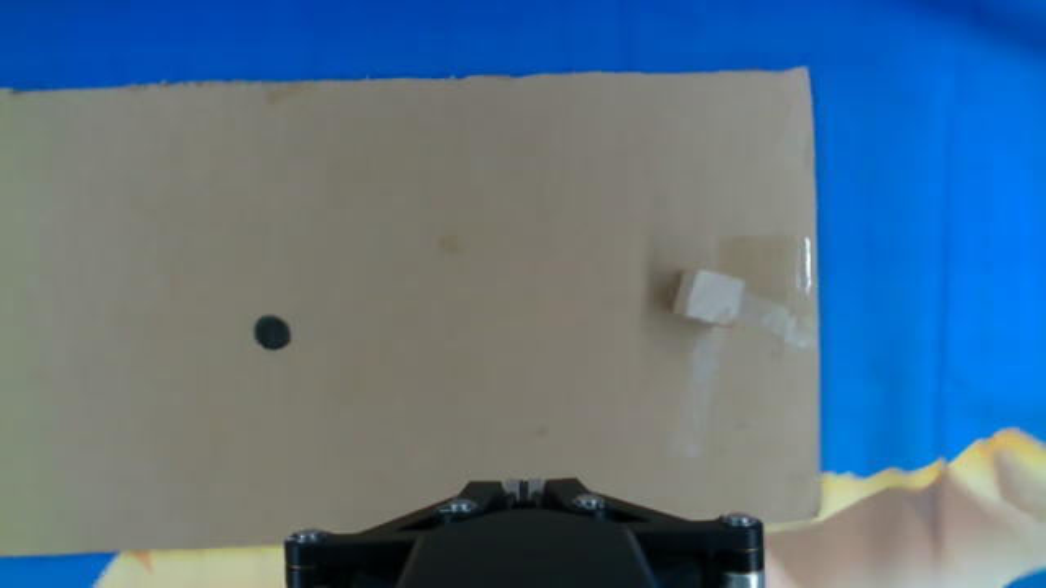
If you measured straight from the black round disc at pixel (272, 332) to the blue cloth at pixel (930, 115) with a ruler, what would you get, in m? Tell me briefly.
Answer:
About 0.445 metres.
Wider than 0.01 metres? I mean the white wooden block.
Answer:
Yes
